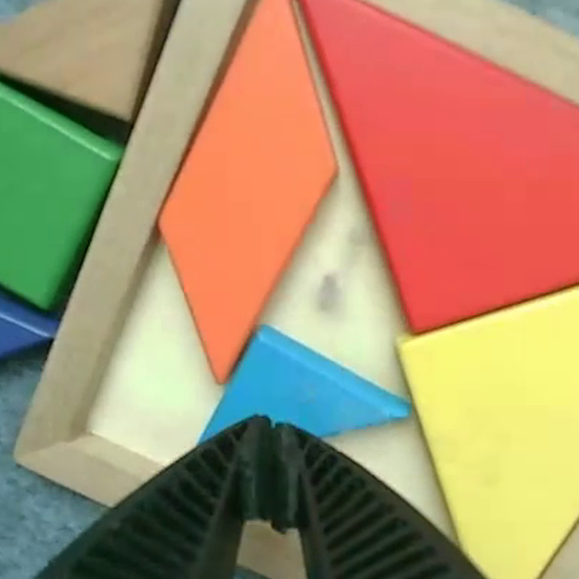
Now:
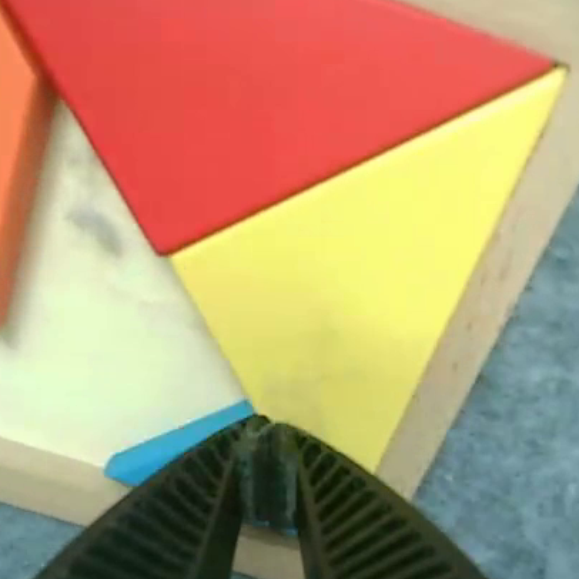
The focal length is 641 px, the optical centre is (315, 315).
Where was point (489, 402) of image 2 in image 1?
out of view
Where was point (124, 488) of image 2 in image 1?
hidden
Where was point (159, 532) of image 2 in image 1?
on the gripper
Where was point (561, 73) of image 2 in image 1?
out of view
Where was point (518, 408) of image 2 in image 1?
out of view
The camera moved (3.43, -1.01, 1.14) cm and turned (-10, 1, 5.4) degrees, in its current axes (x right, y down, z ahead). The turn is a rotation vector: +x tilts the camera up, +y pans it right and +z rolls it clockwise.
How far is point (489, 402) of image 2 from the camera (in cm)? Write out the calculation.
Same point in image 1: out of view, so can't triangulate
Depth: about 11.5 cm
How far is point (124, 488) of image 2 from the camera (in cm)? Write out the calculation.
Same point in image 1: hidden, so can't triangulate
Depth: about 11.9 cm
